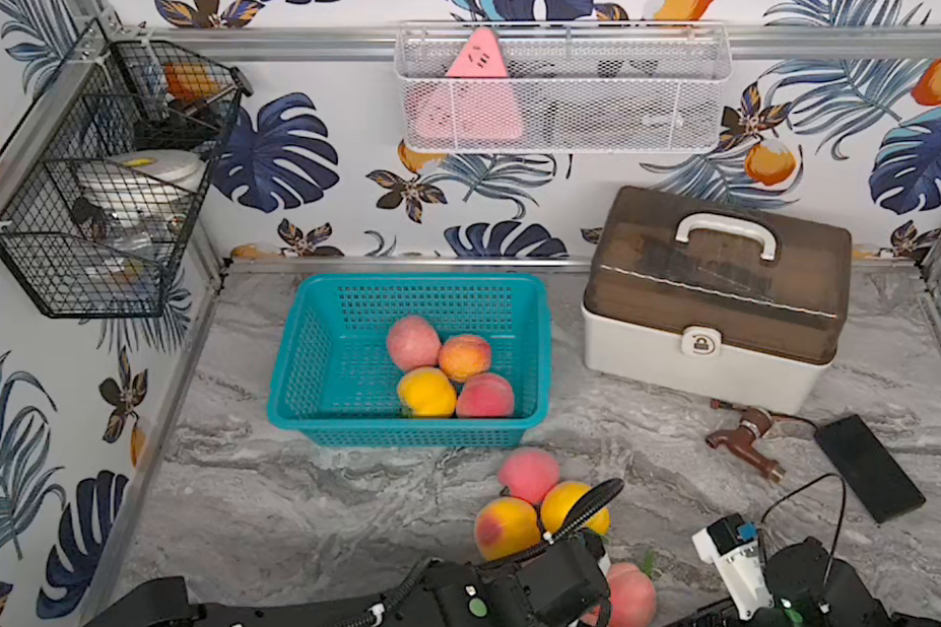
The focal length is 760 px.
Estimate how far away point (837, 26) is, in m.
0.95
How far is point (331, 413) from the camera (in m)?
1.05
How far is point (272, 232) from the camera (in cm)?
124.4
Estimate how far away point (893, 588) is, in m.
0.90
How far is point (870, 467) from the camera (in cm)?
99.0
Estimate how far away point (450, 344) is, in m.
1.07
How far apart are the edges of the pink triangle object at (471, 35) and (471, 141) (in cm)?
12.4
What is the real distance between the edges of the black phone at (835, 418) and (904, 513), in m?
0.14
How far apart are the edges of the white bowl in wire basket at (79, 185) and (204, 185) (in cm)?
12.8
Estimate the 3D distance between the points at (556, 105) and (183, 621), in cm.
73.9
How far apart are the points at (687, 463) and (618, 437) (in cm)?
9.8
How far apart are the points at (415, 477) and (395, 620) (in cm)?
46.0
